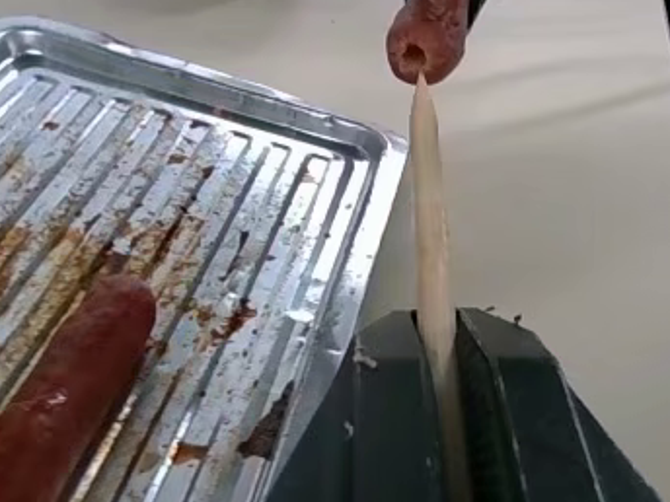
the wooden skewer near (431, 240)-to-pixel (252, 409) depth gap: 6.8 centimeters.
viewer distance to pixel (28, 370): 17.8 centimeters.
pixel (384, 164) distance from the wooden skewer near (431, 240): 13.7 centimeters.
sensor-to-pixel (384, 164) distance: 24.0 centimeters.
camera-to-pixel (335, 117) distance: 24.9 centimeters.
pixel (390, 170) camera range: 23.7 centimeters.
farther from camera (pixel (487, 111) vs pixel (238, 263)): Pixel (487, 111).
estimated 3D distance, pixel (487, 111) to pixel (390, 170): 7.1 centimeters.
